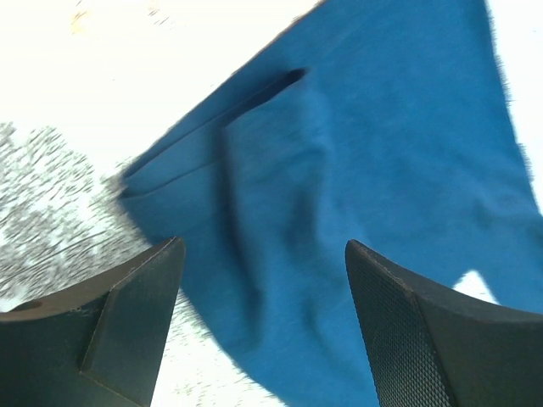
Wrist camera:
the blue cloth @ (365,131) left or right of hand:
Right.
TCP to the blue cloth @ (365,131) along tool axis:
100mm.
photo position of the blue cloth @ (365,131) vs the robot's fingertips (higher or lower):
Higher.
